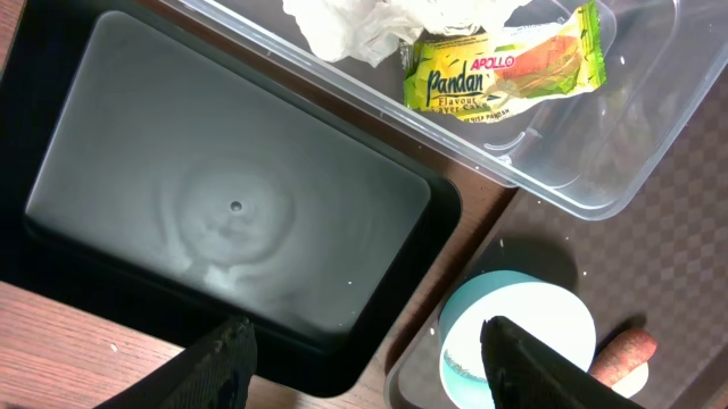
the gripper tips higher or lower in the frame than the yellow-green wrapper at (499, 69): lower
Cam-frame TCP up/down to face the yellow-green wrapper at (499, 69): up
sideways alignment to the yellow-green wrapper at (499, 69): 9.1 cm to the right
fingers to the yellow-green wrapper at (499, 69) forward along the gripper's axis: 19.5 cm
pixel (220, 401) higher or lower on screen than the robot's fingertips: lower
